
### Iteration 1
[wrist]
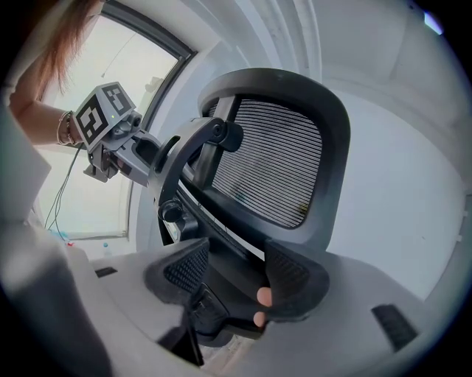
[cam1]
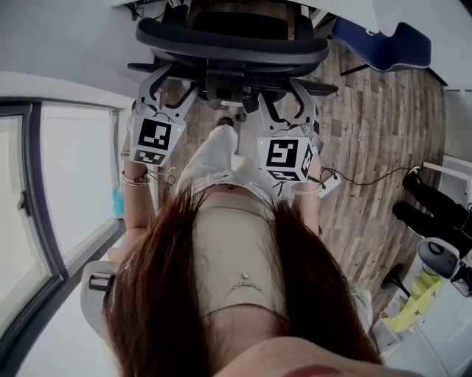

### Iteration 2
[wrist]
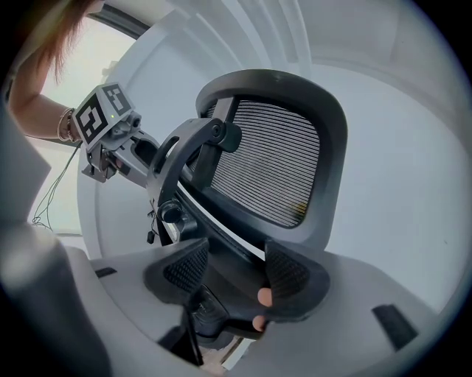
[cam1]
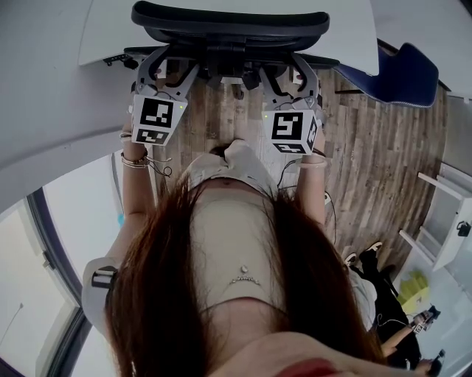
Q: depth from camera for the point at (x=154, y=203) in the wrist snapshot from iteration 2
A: It's about 95 mm away.
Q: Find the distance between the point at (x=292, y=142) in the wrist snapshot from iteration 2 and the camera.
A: Somewhere near 105 mm.
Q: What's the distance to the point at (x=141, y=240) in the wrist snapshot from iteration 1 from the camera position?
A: Depth: 572 mm.
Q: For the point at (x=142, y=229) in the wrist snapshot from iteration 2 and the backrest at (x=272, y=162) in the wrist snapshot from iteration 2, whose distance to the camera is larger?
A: the point at (x=142, y=229) in the wrist snapshot from iteration 2
